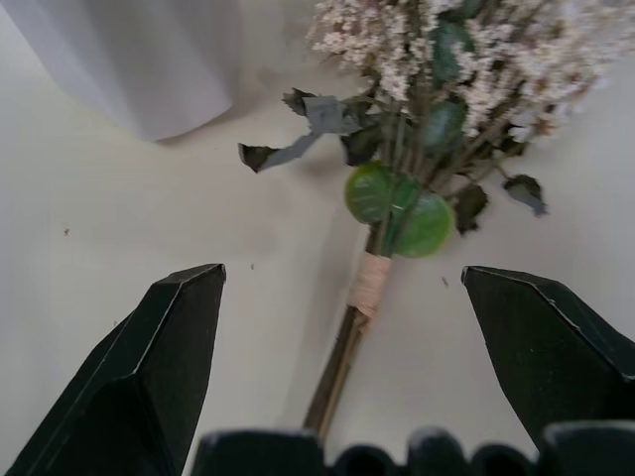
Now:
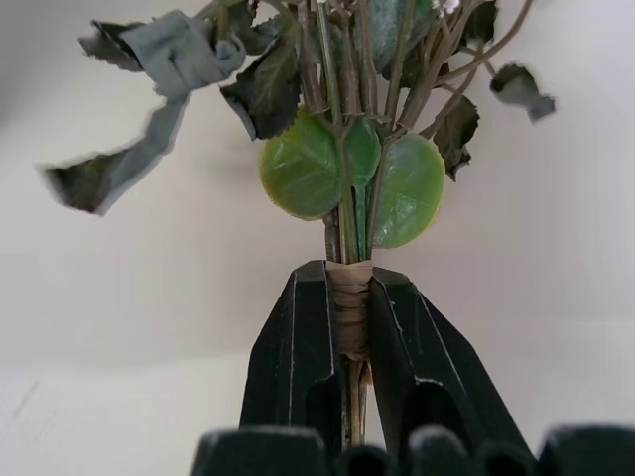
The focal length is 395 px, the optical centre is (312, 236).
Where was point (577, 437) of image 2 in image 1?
on the gripper
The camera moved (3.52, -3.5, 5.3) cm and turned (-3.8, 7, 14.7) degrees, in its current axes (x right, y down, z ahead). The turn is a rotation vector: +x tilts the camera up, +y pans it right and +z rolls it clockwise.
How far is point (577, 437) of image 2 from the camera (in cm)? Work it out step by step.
Same point in image 1: it moves with the camera, so can't triangulate
Estimated depth ≈ 4.6 cm
